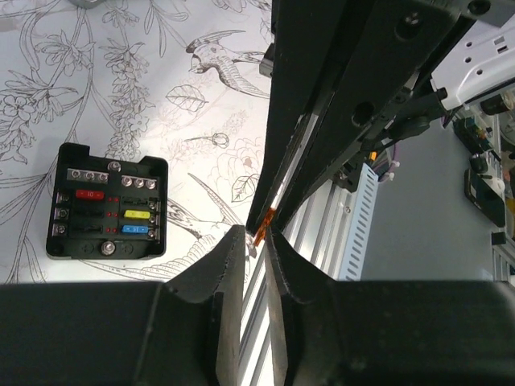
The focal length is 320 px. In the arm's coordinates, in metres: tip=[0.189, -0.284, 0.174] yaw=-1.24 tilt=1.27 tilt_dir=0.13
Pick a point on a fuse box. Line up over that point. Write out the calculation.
Fuse box: pixel (108, 213)
Going straight down, the gripper lands at: (149, 266)
Error right in the picture ≈ -0.044 m
Error up in the picture ≈ 0.036 m
Picture right, in the arm's axes = (cos(yaw), sin(yaw)) = (cos(-1.24), sin(-1.24)) = (0.325, -0.946)
Picture up, in the arm's axes = (-sin(yaw), cos(yaw)) = (0.946, 0.325)
Move = error right · picture right + error up · picture up = -0.044 · (0.325, -0.946) + 0.036 · (0.946, 0.325) = (0.020, 0.053) m
Goal = tip + move = (0.189, -0.284) + (0.020, 0.053) = (0.209, -0.231) m
Length of the move = √(0.020² + 0.053²) = 0.057 m
Lined up already (within 0.02 m)? 0.057 ≥ 0.02, so no
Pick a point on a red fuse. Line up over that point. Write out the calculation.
Red fuse: pixel (84, 195)
Going straight down, the gripper lands at: (149, 266)
Error right in the picture ≈ -0.063 m
Error up in the picture ≈ 0.046 m
Picture right, in the arm's axes = (cos(yaw), sin(yaw)) = (cos(-1.24), sin(-1.24)) = (0.325, -0.946)
Picture up, in the arm's axes = (-sin(yaw), cos(yaw)) = (0.946, 0.325)
Move = error right · picture right + error up · picture up = -0.063 · (0.325, -0.946) + 0.046 · (0.946, 0.325) = (0.023, 0.075) m
Goal = tip + move = (0.189, -0.284) + (0.023, 0.075) = (0.212, -0.209) m
Length of the move = √(0.023² + 0.075²) = 0.078 m
Lined up already (within 0.02 m)? 0.078 ≥ 0.02, so no
